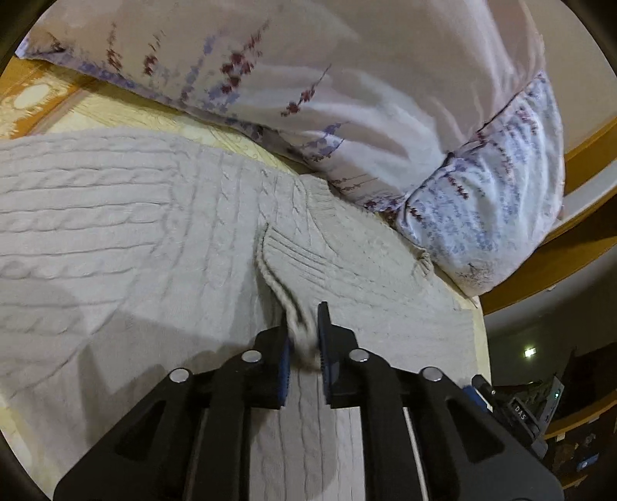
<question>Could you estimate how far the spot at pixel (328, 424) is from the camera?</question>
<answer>11.2 cm</answer>
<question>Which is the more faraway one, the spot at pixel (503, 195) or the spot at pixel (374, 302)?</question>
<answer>The spot at pixel (503, 195)</answer>
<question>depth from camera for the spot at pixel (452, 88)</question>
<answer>14.0 cm</answer>
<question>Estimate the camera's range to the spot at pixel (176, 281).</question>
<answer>9.6 cm</answer>
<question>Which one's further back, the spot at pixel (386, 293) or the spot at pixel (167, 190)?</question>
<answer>The spot at pixel (386, 293)</answer>
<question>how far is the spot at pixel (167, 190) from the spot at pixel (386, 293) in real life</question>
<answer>19.4 cm</answer>
